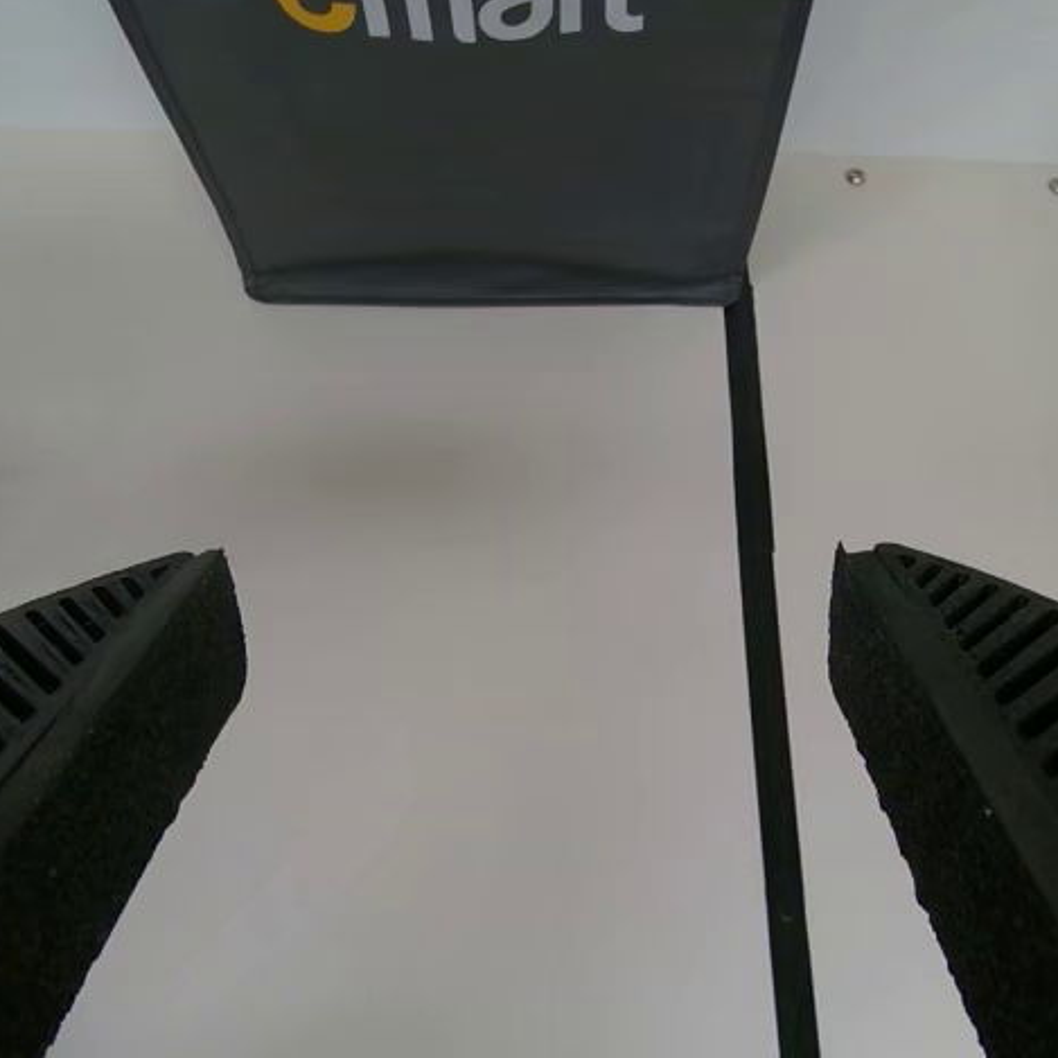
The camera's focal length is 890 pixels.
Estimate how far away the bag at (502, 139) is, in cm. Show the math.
Physical size: about 29.0 cm
Opposite edges: (181, 139), (777, 139)
Apparent size = 777 - 181 = 596 px
Depth = focal length * physical size / apparent size = 890 * 29.0 / 596 = 43.3 cm
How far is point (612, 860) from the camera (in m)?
0.404
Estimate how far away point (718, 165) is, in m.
0.444
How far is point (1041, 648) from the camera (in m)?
0.087
